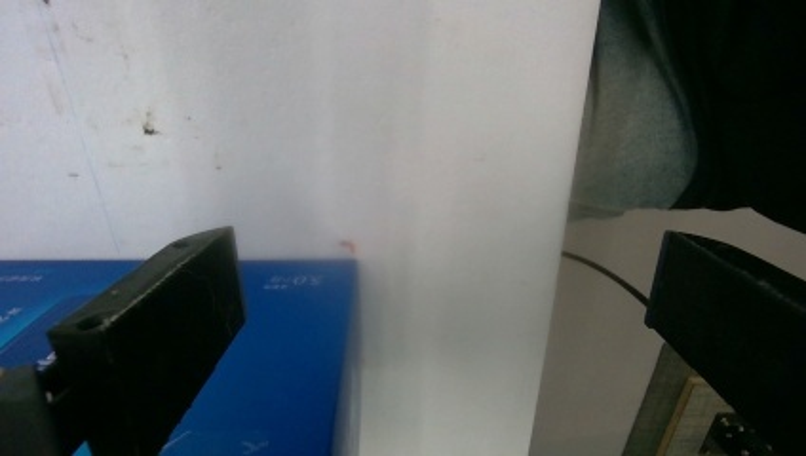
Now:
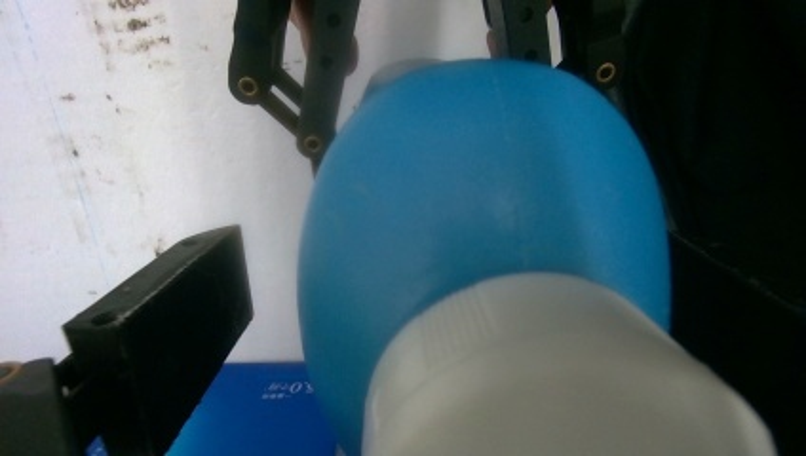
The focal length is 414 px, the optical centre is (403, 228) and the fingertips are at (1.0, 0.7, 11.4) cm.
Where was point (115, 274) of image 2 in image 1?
[98, 154]
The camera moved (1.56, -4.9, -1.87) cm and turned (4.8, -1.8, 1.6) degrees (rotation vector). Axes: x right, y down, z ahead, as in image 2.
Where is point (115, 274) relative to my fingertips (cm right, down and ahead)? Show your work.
In image 1: (98, 154)
Lens distortion: small
With the camera's turn undone = (98, 154) rotated by (-4.8, 1.8, -1.6) degrees = (119, 199)
Parallax in y = 199 − 274 = -75 px
Pixels from centre = 199 − 228 = -29 px
Depth = (focal length × move down − pixels from centre × move ahead) / parallax = (414 × (-4.9) − (-29) × (-1.87)) / (-75) = (-2028.6 − 54.23) / (-75) = -2082.83 / (-75) = 27.8 cm
Right of the camera ≈ -19.6 cm
Down from the camera ≈ 3.1 cm
From the fingertips = (right, down, depth) − fingertips = (-19.6, 3.1, 27.8) − (1.0, 0.7, 11.4) = (-20.6, 2.4, 16.4) cm
Between the fingers? no
